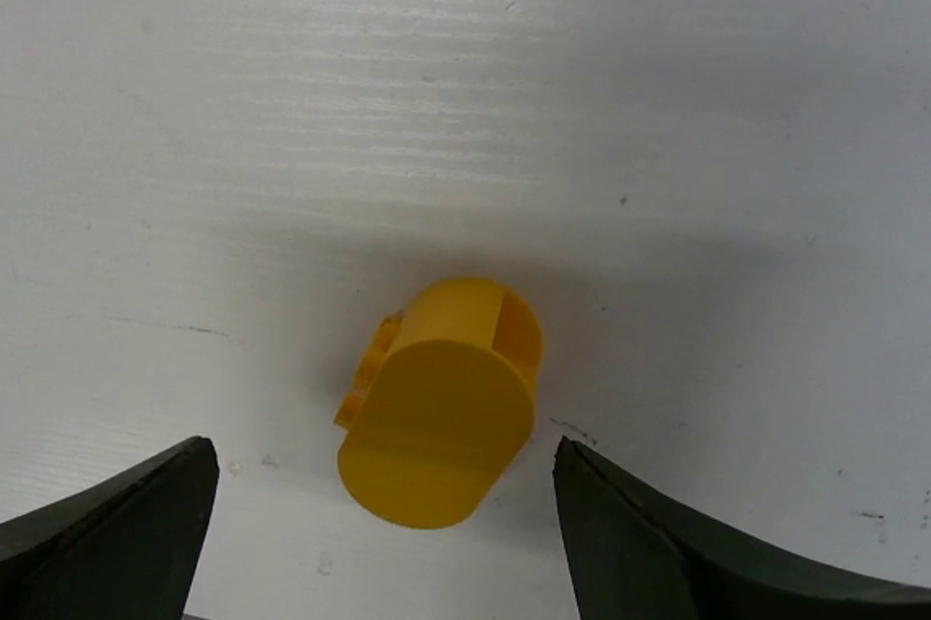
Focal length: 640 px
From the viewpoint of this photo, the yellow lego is 15cm away.
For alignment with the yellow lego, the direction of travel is right.
